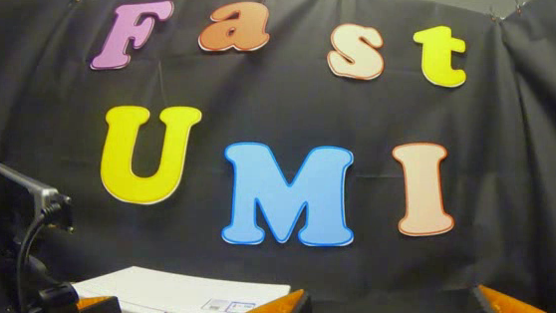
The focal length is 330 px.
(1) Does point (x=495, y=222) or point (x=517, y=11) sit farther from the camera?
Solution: point (x=517, y=11)
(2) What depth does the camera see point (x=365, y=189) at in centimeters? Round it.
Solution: around 82 cm
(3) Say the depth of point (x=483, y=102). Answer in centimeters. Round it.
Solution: around 85 cm
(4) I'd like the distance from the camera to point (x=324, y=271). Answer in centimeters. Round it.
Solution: around 77 cm
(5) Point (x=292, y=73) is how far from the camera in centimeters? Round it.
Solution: around 93 cm
